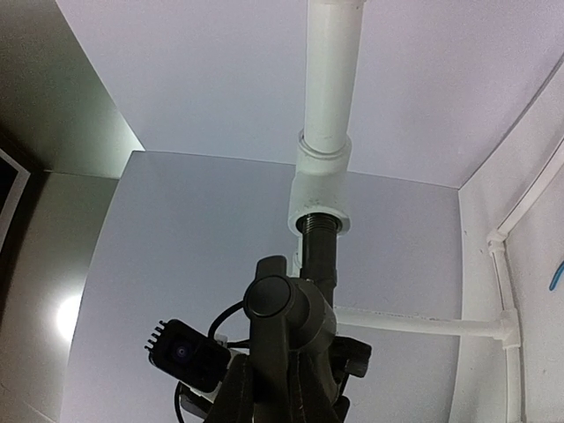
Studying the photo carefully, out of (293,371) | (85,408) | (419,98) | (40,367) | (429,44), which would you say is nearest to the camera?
(293,371)

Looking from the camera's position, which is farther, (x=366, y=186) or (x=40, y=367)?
(x=40, y=367)

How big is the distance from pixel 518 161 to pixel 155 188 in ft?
2.876

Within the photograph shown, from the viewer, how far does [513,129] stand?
47.0cm

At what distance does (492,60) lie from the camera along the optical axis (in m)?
0.377

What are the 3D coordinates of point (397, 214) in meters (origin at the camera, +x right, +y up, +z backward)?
(0.309, -0.006, -0.726)

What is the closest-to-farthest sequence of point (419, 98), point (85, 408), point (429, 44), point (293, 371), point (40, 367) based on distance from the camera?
1. point (293, 371)
2. point (429, 44)
3. point (419, 98)
4. point (85, 408)
5. point (40, 367)

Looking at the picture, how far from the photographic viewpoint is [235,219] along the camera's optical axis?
751mm

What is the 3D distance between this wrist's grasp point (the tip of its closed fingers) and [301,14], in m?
0.474

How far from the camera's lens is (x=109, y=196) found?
3.953 feet

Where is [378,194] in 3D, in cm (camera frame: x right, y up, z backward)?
(26.5, 4.6, -75.2)

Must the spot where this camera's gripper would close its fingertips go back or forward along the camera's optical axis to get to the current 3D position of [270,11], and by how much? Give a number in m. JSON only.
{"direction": "forward", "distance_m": 0.310}

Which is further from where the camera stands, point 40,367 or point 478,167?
point 40,367

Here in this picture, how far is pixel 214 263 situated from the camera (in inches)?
27.88

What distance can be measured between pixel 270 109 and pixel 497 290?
23.50 inches

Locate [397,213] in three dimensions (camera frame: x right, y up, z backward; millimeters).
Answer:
(309, -4, -727)

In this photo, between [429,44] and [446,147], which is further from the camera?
[446,147]

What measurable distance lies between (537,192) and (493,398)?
0.373 meters

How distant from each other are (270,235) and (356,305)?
10.32 inches

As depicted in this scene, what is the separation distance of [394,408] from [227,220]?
60.2 centimetres

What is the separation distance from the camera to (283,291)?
9.5 centimetres

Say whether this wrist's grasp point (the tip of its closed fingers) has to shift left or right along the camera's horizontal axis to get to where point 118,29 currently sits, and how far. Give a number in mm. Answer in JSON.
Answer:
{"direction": "left", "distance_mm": 303}

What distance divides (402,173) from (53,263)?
1413mm

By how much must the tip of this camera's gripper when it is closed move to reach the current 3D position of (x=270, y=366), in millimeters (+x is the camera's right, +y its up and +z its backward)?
(-1, 7, 12)

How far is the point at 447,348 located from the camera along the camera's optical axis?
1.897ft

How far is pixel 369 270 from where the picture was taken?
0.675 meters

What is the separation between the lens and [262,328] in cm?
8.8
